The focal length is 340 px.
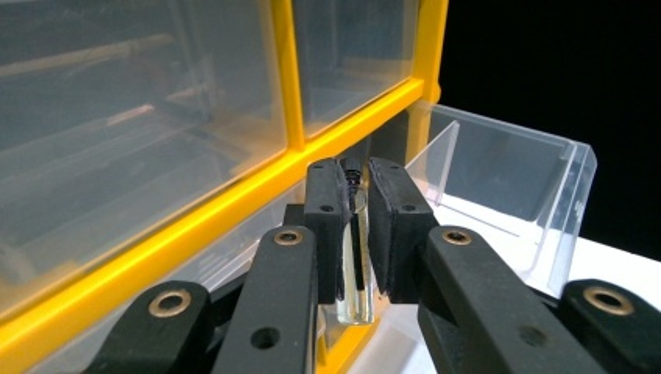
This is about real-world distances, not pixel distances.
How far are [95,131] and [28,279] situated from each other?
0.140 feet

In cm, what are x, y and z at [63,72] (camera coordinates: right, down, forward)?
(-6.6, -2.9, 8.3)

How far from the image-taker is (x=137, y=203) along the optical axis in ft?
0.348

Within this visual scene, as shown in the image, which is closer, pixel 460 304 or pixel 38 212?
pixel 460 304

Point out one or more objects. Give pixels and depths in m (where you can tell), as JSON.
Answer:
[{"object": "open drawer", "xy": [499, 179], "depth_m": 0.228}, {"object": "small clear vial", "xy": [354, 261]}]

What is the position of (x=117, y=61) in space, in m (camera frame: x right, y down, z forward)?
(-0.058, -0.034, 0.092)

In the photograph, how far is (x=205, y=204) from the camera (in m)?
0.125

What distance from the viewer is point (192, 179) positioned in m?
0.119

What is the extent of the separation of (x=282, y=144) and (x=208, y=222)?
0.047 m

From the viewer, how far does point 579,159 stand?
17.9 centimetres

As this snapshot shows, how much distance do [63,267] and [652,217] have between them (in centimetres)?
70.9

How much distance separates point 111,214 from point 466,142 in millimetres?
207

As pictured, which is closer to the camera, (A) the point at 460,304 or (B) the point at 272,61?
(A) the point at 460,304

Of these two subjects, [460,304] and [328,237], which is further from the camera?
[328,237]

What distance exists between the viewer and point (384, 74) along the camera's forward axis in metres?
0.200

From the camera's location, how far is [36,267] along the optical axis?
89 mm

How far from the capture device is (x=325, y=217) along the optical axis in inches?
3.17

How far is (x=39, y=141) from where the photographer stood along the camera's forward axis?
83 millimetres
